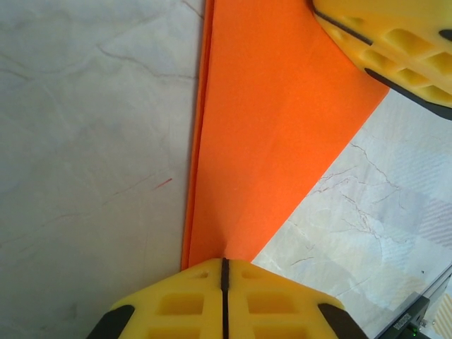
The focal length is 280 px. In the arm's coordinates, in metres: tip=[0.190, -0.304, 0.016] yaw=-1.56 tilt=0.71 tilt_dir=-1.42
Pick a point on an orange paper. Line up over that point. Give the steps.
Orange paper: at (272, 120)
Where the gripper would land: (219, 271)
Error right in the picture ≈ 0.021 m
Error up in the picture ≈ 0.049 m
Picture right, in the arm's axes = (cos(yaw), sin(yaw)) = (cos(-1.56), sin(-1.56)) = (0.011, -1.000)
Picture up, in the arm's axes = (-sin(yaw), cos(yaw)) = (1.000, 0.011)
Move = error right × picture right + error up × picture up = 0.021 × (0.011, -1.000) + 0.049 × (1.000, 0.011) = (0.049, -0.020) m
Target = tip + move = (0.190, -0.304) + (0.049, -0.020) = (0.239, -0.324) m
Length of the move = √(0.049² + (-0.020)²) = 0.053 m
Already lined up (within 0.02 m)? 0.053 ≥ 0.02, so no
